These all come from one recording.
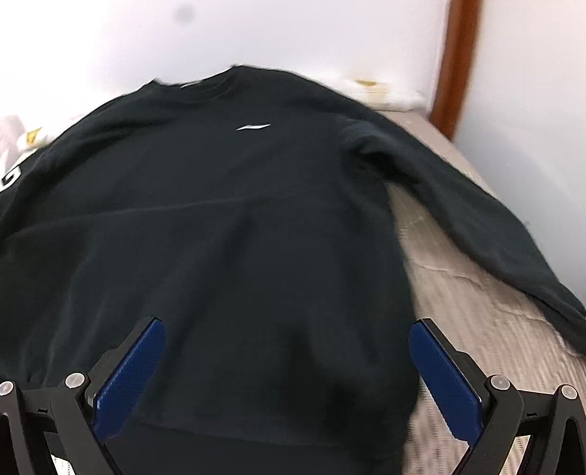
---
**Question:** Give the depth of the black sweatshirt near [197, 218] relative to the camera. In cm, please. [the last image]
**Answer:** I'd estimate 26.6 cm.

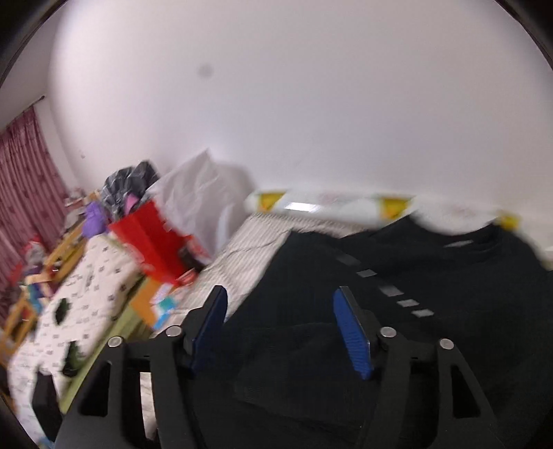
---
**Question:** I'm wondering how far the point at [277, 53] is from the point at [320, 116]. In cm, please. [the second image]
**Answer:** 13.2 cm or so.

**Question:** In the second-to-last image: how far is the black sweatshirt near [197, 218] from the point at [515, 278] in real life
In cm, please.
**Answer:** Somewhere around 32.0 cm.

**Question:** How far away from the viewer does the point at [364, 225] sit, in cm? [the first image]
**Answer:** Estimated at 26.7 cm.

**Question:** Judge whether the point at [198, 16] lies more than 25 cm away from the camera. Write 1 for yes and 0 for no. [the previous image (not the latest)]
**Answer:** 1

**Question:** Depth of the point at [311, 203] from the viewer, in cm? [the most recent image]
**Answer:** It's roughly 37.1 cm from the lens.

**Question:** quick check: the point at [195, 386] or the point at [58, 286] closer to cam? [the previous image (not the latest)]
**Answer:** The point at [195, 386] is nearer the lens.

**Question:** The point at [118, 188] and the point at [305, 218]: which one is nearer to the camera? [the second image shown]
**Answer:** I'd say the point at [305, 218].

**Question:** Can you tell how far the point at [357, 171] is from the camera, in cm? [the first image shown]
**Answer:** Roughly 32.3 cm.

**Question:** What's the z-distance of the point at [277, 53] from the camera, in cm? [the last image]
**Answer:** Maybe 25.5 cm.

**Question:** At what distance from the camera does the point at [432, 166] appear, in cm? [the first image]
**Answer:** Estimated at 33.6 cm.

